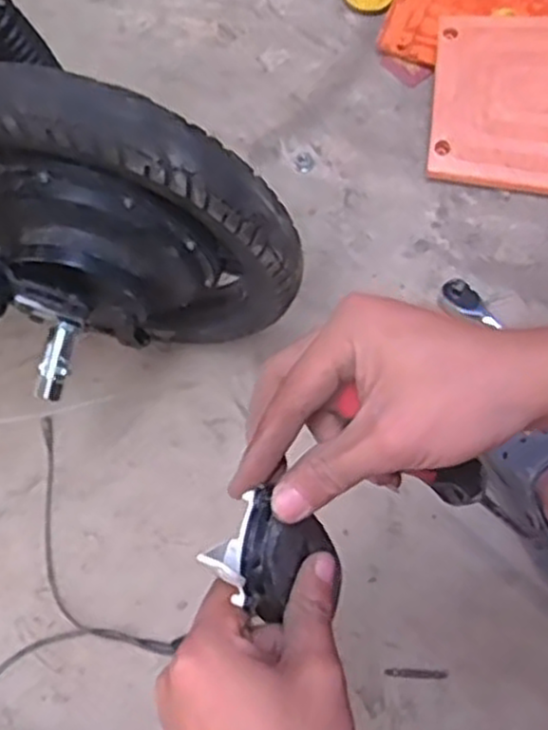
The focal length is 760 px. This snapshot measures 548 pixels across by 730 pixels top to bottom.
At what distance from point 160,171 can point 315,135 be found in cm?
49.5

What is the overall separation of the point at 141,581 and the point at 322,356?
0.567 meters

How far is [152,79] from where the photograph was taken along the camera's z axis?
43.71 inches

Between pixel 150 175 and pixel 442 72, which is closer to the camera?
pixel 150 175

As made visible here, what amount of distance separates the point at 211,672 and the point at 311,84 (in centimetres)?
93.2

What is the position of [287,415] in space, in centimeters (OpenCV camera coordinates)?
(0.6, 2.1, 31.1)

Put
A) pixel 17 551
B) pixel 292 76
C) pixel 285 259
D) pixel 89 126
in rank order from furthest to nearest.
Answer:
pixel 292 76, pixel 17 551, pixel 285 259, pixel 89 126

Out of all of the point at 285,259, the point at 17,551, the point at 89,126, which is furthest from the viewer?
the point at 17,551

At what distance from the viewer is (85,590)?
0.802 meters

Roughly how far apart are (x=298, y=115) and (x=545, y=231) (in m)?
0.365

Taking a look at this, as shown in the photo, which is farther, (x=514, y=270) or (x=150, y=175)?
(x=514, y=270)

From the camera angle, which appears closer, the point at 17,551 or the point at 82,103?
the point at 82,103

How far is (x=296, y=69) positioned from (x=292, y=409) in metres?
0.887

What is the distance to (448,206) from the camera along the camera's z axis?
0.967 meters

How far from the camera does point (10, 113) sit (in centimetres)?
57.0

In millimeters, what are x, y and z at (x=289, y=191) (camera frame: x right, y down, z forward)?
(21, -224, 995)

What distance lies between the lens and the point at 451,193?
0.974 meters

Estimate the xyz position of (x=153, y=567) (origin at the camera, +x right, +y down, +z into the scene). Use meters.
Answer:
(-0.124, 0.211, 0.803)

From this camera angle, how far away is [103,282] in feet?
2.247

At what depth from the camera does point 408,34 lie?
108.0cm

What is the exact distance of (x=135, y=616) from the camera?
2.570 feet

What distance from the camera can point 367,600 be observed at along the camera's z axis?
77.5 cm

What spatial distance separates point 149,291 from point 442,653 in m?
0.460
